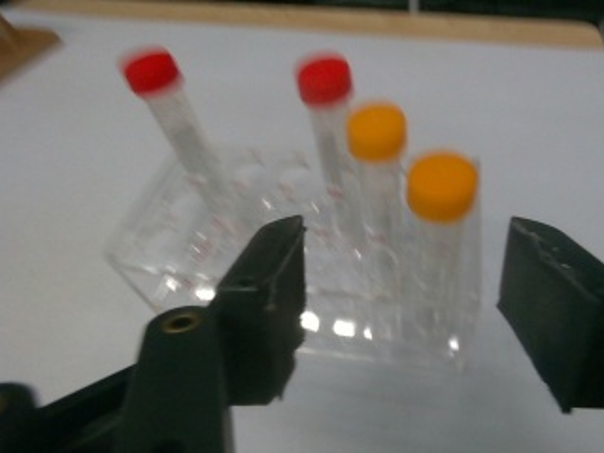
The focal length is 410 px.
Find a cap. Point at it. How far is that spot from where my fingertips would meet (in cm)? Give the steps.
Where the fingertips would meet: at (396, 250), depth ≈ 11.2 cm
Cap: at (442, 174), depth ≈ 12.3 cm
Forward = object depth − fingertip depth = 12.3 − 11.2 = 1.1 cm
Right of the fingertips ≈ 1.5 cm
Down from the fingertips ≈ -2.2 cm
Total distance = √(forward² + right² + down²) = √(1.1² + 1.5² + (-2.2)²) = 2.9 cm
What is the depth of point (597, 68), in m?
0.36
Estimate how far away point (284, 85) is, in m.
0.38
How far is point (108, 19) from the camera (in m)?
0.50
